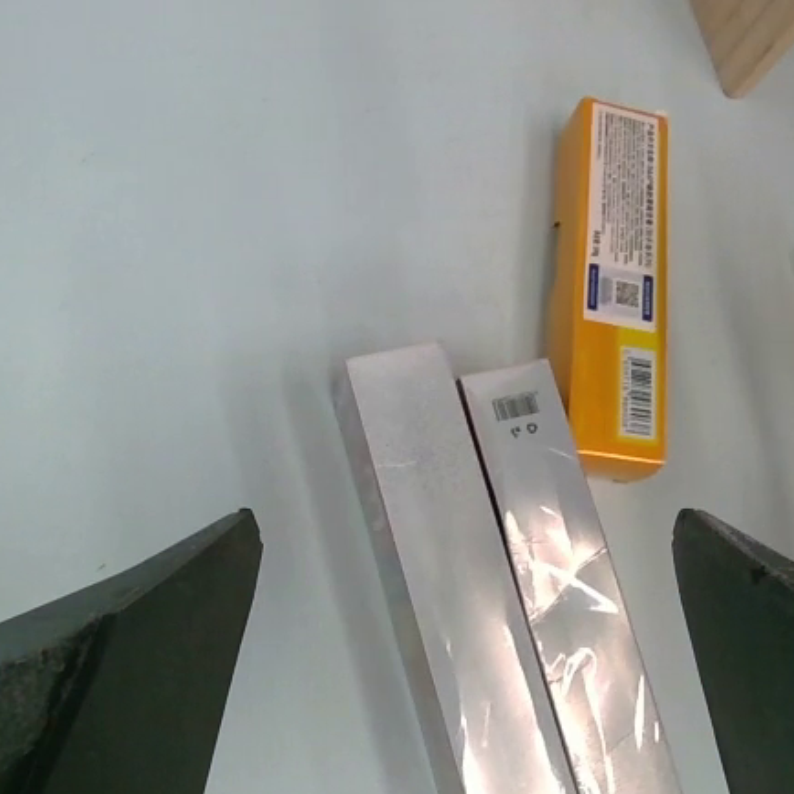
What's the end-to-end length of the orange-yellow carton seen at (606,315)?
That's around 7.4 inches.
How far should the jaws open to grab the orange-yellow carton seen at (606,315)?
It measures about 2.1 inches.
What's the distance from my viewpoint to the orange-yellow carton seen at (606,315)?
I'd say 13.0 inches.
